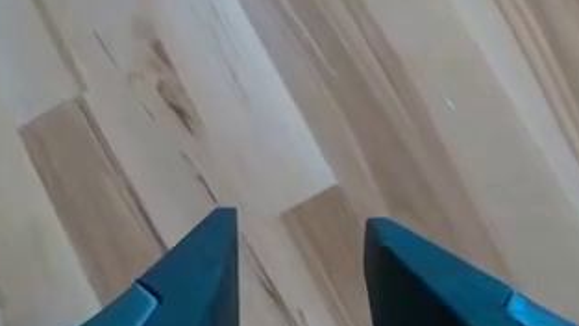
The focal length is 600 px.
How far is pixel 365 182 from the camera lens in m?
0.286

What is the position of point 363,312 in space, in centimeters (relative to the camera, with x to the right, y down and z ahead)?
(3.4, 6.9, 28.5)

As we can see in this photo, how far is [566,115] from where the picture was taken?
27.9cm

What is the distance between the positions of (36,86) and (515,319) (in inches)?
11.24

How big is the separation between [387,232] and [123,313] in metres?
0.047

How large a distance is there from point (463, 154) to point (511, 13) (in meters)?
0.070

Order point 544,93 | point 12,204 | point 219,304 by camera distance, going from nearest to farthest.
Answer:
point 219,304, point 544,93, point 12,204

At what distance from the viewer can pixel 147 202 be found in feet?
0.969

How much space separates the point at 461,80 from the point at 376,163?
5.6cm

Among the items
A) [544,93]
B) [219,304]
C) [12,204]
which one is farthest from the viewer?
[12,204]

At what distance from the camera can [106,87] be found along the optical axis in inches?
11.77

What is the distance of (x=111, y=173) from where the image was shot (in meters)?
0.297

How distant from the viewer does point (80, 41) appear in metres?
0.301

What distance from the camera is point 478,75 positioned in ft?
0.930

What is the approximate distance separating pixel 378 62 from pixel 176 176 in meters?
0.113

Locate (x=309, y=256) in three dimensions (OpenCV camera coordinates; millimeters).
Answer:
(9, 44, 288)

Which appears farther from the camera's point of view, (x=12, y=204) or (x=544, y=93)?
(x=12, y=204)

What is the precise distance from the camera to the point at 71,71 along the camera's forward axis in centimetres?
30.1

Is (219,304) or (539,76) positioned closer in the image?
(219,304)

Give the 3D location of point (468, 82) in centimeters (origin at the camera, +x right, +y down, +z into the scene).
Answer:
(8.4, -3.8, 28.4)

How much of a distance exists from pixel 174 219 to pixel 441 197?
128 mm

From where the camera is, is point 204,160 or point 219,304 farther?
point 204,160

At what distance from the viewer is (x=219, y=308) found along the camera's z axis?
0.246 ft
